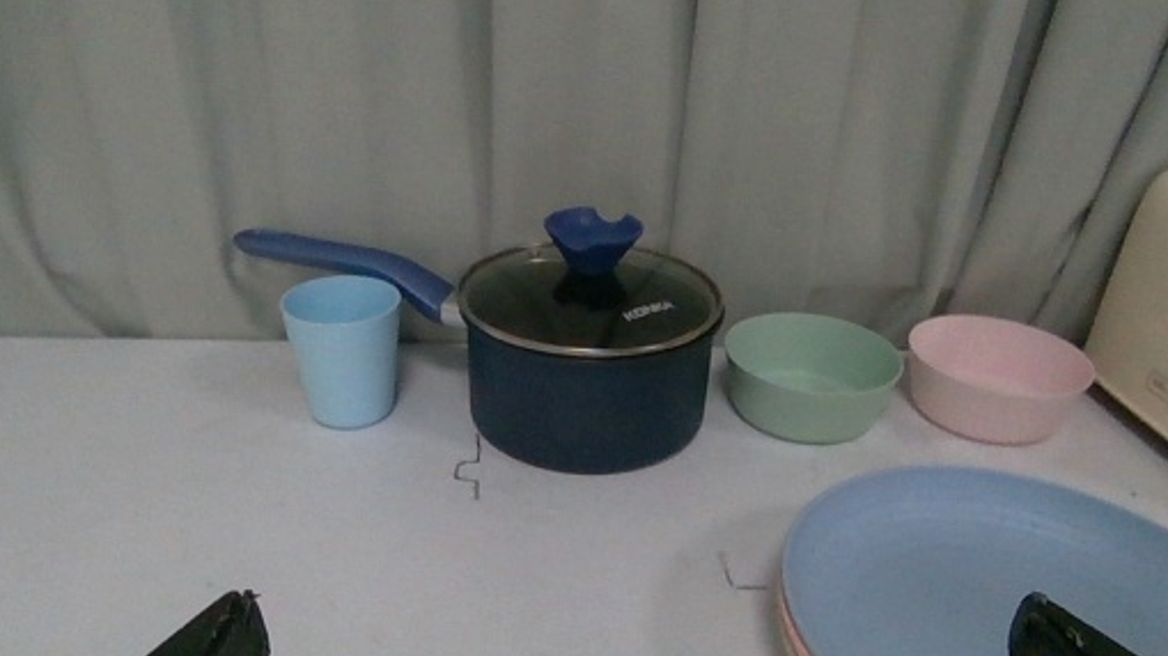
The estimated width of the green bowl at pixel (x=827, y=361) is 4.4 inches.
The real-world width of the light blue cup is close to 2.5 inches.
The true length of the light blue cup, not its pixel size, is 4.0 inches.
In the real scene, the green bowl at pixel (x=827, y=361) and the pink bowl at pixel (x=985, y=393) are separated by 4.5 inches, point to point.
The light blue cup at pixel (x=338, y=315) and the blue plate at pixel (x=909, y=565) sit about 15.2 inches from each other.
